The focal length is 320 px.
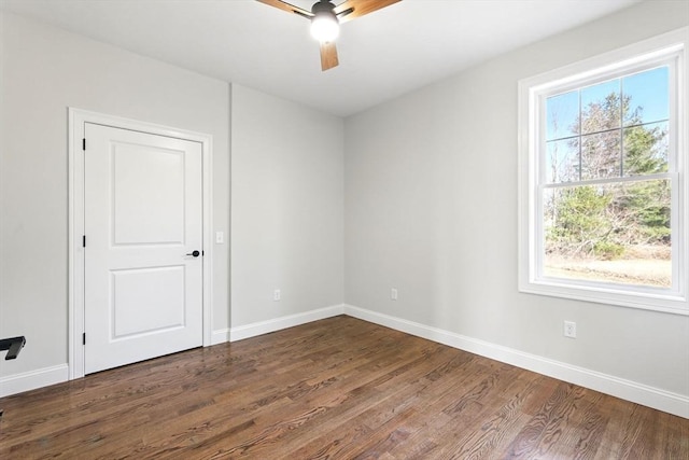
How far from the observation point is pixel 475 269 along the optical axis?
3.05 m

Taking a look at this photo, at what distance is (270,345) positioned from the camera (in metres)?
3.26

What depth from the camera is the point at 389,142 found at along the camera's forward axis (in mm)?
3846

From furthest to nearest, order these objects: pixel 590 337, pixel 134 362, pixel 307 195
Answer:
pixel 307 195 → pixel 134 362 → pixel 590 337

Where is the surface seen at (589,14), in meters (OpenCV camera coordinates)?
(1.75, -1.54, 2.27)

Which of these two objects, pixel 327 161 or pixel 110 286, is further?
pixel 327 161

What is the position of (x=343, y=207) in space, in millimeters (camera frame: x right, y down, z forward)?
(-8, -317, 4457)

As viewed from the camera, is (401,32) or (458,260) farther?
(458,260)

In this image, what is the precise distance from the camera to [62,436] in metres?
1.84

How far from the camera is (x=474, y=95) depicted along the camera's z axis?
304 centimetres

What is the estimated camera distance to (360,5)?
6.07 feet

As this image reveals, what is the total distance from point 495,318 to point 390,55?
2549 millimetres

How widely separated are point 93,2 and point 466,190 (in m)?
3.27

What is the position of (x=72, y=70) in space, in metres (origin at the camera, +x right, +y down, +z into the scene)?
(-2.15, -1.26, 2.51)

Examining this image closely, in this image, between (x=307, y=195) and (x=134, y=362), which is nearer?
(x=134, y=362)

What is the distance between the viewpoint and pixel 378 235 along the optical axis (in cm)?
400

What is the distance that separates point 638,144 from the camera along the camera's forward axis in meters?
2.28

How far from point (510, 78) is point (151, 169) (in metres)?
3.32

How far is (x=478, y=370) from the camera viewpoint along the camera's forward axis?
2.69 m

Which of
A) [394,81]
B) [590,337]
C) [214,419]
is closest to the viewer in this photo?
[214,419]

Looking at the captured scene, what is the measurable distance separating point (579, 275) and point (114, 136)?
4.01 meters

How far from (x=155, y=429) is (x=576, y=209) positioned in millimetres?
3372

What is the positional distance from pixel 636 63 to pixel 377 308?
3.24m
